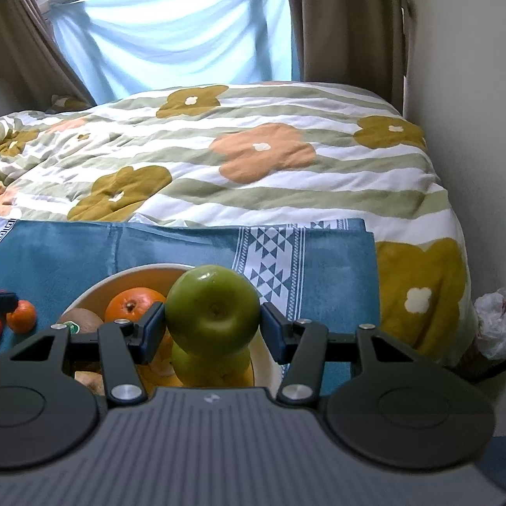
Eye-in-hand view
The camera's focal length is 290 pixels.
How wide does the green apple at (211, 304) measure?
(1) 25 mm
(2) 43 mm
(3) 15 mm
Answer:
(2) 43 mm
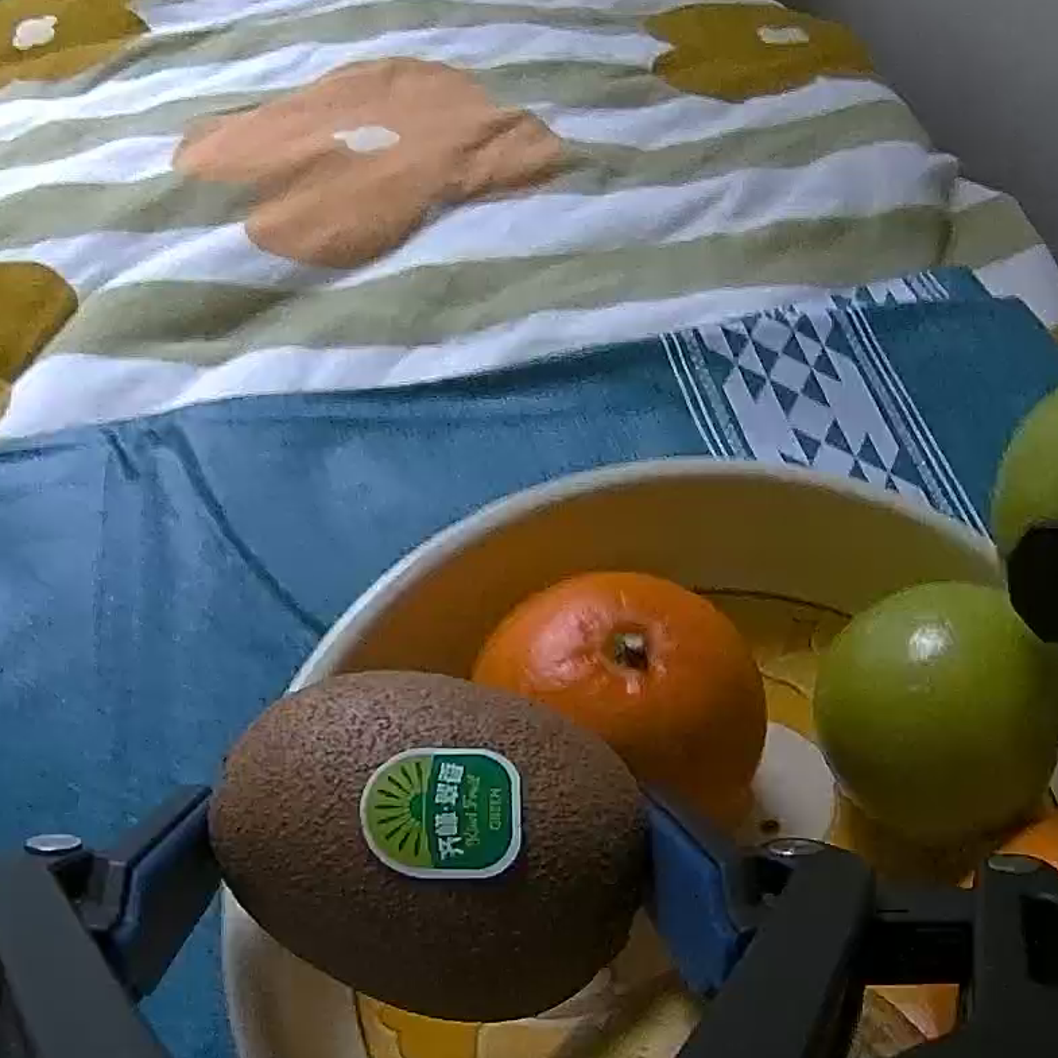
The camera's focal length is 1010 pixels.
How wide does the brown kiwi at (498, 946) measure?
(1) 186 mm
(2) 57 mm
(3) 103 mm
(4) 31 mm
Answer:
(2) 57 mm
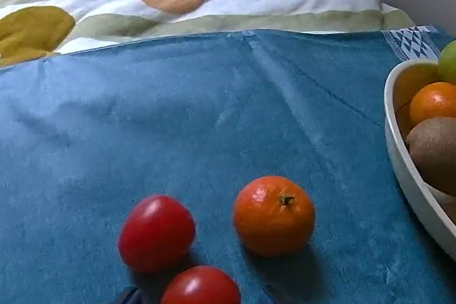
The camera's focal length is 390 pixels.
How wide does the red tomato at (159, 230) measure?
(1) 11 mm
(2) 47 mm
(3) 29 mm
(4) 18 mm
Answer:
(3) 29 mm
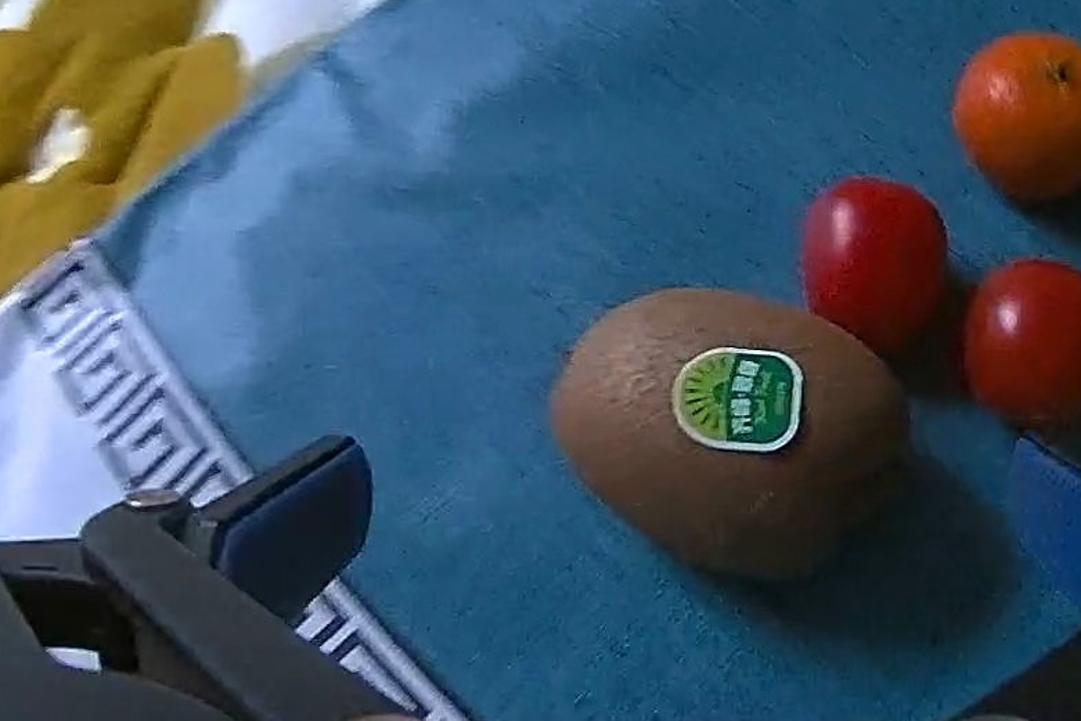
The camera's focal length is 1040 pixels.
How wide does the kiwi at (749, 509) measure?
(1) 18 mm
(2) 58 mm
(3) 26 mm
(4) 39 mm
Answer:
(2) 58 mm
